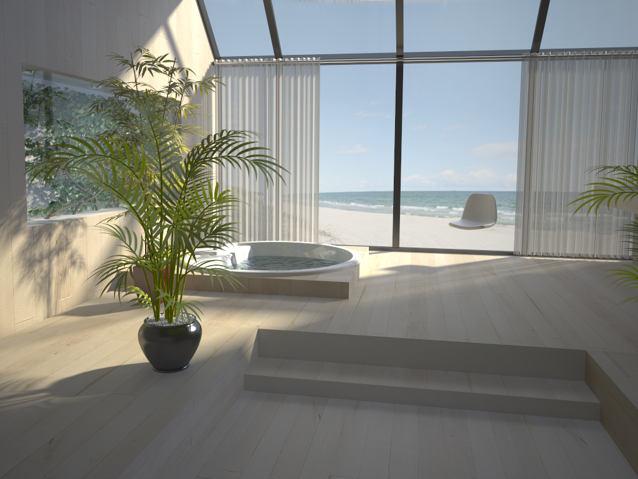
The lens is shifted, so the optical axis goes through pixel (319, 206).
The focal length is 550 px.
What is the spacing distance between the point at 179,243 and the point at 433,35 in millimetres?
14513

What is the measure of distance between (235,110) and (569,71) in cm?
353

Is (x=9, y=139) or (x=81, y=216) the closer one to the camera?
(x=9, y=139)

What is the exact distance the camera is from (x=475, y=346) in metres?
3.07

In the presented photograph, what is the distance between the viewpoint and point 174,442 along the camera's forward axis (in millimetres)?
2165

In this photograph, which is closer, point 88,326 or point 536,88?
point 88,326

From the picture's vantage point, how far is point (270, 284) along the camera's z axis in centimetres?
410

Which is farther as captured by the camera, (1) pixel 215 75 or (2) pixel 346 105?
(2) pixel 346 105

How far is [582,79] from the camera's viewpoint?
5497 millimetres

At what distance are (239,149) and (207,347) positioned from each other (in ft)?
11.6

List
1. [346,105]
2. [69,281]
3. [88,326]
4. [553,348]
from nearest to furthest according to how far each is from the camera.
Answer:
1. [553,348]
2. [88,326]
3. [69,281]
4. [346,105]

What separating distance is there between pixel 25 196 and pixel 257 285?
1664 mm

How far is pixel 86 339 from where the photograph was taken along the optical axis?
307cm

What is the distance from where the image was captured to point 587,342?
3110 millimetres

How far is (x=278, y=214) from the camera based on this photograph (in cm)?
617

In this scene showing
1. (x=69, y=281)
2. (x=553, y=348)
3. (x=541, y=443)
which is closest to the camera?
(x=541, y=443)

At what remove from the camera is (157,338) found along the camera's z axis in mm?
2529

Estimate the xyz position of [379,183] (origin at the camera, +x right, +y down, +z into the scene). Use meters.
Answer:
(1.77, -0.67, 16.25)

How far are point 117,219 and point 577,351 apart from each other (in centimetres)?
331

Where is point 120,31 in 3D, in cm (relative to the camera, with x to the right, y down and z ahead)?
(-153, -135, 427)

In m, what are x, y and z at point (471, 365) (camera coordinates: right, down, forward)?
(0.85, 0.89, 3.08)

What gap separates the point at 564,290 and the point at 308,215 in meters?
2.80

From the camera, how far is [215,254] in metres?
5.03
